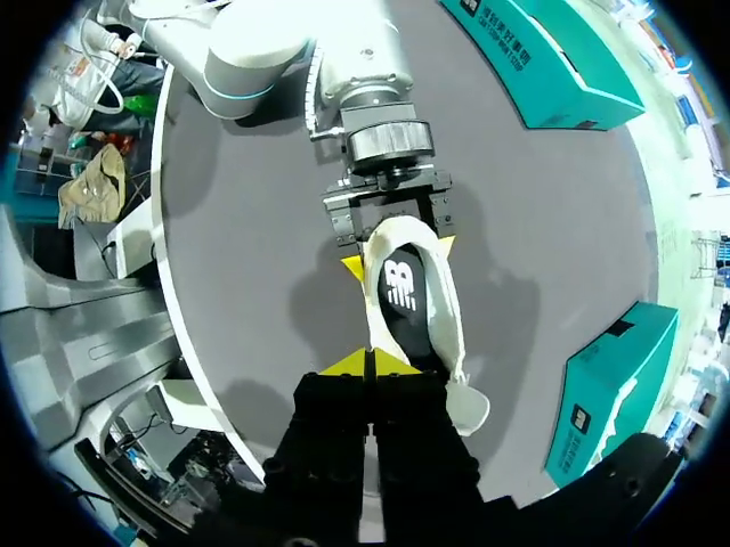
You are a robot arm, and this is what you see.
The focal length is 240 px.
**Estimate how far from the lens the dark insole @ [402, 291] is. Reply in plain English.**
About 25.7cm from the camera.

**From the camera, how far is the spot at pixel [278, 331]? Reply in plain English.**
30.2cm, roughly.

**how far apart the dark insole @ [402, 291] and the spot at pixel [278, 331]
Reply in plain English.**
17.5cm

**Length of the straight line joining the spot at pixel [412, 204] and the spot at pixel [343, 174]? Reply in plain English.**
Around 9.3cm, point to point.

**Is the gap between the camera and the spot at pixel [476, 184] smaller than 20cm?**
No

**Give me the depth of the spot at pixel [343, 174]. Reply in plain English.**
About 29.0cm.

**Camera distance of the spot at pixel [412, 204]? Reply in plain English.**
It's about 29.0cm away.

